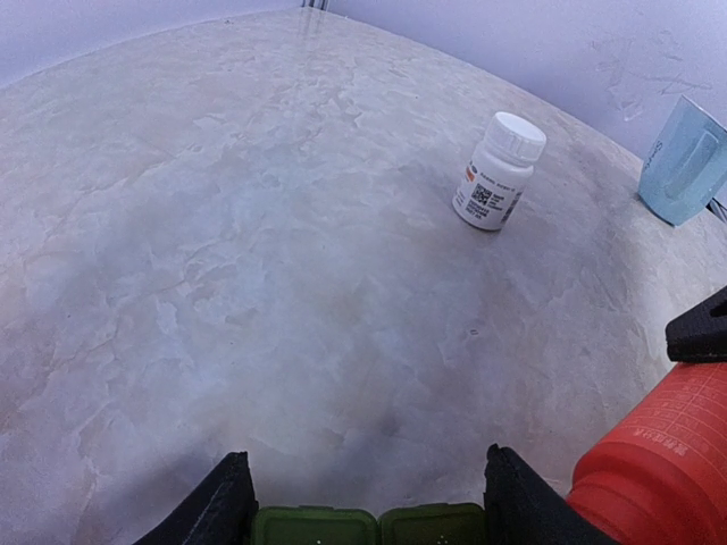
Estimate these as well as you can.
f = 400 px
**Distance of the white capped pill bottle from the gripper fingertips? Say it as you would aloud.**
One hundred fifty-one millimetres.

**Estimate the distance between the fingertips and the green containers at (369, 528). Say it as you would aloud.**
Nineteen millimetres.

